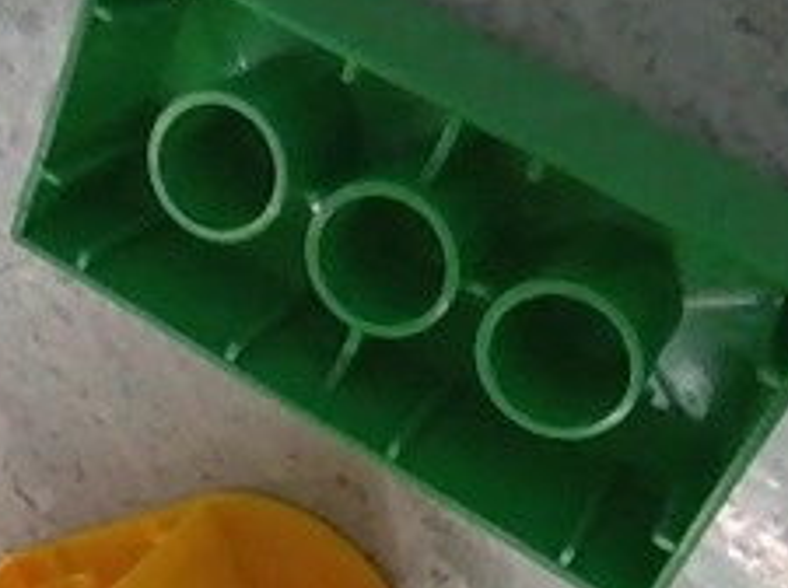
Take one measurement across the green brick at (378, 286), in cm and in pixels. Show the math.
Physical span ≈ 3.5 cm
Edge pixels: (301, 411), (520, 56)
Apparent span = √((520 - 301)² + (411 - 56)²) = 417 px
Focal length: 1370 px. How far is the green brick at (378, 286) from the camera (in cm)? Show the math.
Depth = focal length · physical span / apparent span = 1370 · 3.5 / 417 = 11.5 cm
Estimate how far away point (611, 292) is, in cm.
10.4
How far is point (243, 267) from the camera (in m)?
0.127
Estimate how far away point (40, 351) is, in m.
0.157
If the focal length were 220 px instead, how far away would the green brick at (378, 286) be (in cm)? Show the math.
Depth = focal length · physical span / apparent span = 220 · 3.5 / 417 = 1.8 cm
